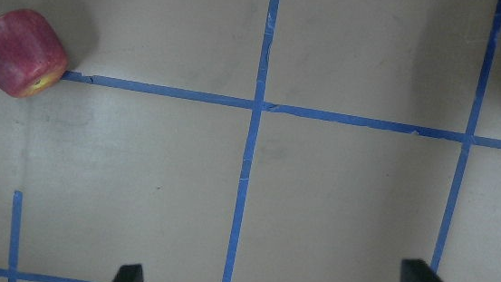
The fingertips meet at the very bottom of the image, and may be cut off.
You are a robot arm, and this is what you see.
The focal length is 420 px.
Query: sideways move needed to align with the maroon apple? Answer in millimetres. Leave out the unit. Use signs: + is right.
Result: -215
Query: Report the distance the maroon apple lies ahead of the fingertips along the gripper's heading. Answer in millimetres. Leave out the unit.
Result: 237
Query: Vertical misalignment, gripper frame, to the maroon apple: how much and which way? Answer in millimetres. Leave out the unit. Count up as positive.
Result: 97
